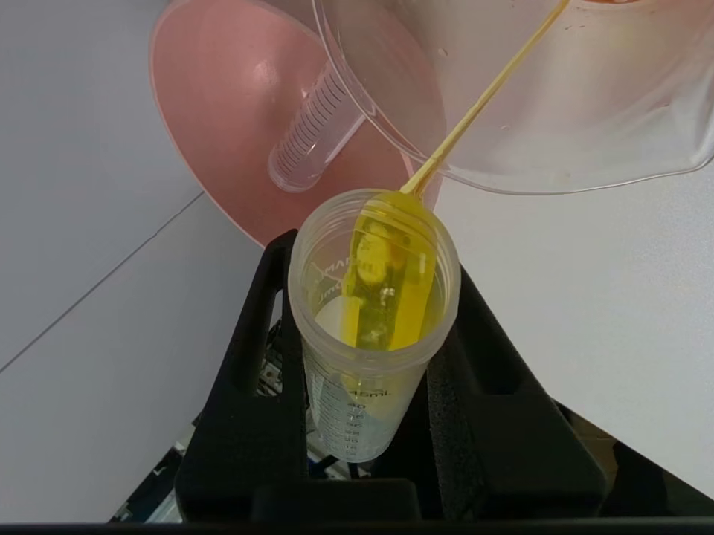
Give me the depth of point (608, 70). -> It's 18.7 centimetres away.
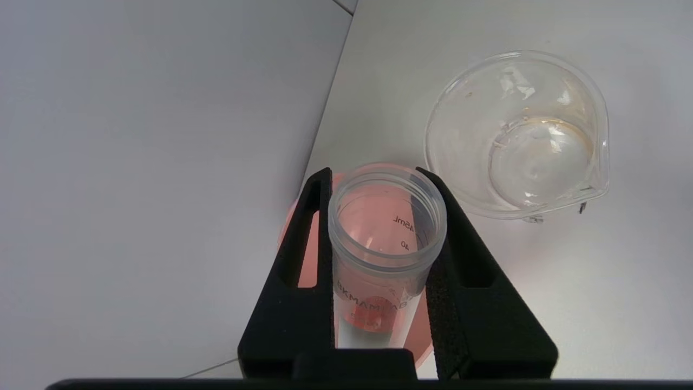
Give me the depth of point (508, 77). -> It's 17.7 centimetres away.
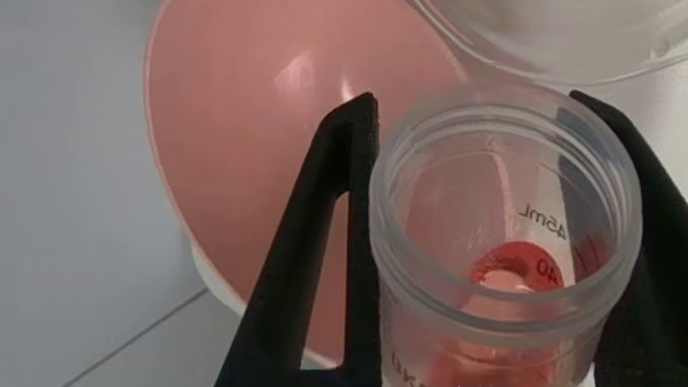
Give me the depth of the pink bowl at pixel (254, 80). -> It's 31.1 centimetres away.
